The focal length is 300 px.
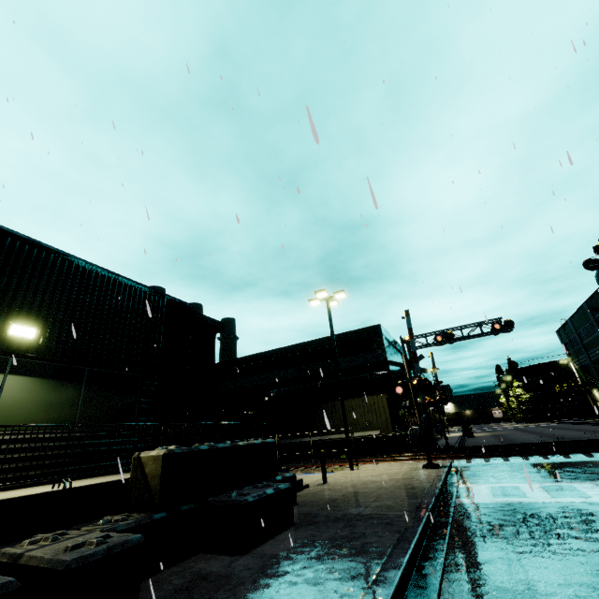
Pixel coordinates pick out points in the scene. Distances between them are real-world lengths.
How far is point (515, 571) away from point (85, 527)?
6.58m

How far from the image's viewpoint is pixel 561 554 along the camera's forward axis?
4.79 m

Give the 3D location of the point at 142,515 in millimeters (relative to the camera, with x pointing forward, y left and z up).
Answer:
(5211, 2728, -3754)

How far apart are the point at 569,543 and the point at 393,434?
1658 centimetres

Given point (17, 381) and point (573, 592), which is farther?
point (17, 381)

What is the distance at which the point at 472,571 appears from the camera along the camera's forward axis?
14.9ft

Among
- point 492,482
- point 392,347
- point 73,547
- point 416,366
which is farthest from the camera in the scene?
point 392,347

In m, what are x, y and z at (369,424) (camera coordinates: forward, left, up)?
(22.00, -5.12, -9.18)

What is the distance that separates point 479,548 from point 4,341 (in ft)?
32.5

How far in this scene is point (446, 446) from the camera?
76.7 feet

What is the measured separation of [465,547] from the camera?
213 inches

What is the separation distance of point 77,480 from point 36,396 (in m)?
2.02

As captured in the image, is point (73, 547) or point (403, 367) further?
point (403, 367)

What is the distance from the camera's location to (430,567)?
182 inches

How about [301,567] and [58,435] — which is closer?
[301,567]

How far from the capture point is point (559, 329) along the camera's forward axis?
53469 millimetres

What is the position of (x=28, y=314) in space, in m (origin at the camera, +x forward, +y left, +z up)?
(6.59, 5.97, -0.32)

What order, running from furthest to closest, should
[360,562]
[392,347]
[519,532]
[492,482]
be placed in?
[392,347]
[492,482]
[519,532]
[360,562]

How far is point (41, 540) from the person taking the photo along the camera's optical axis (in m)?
4.12

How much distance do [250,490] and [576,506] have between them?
25.1 feet

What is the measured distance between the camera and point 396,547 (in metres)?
4.91

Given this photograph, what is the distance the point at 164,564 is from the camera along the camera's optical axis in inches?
199

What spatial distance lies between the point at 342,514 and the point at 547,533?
4112 mm
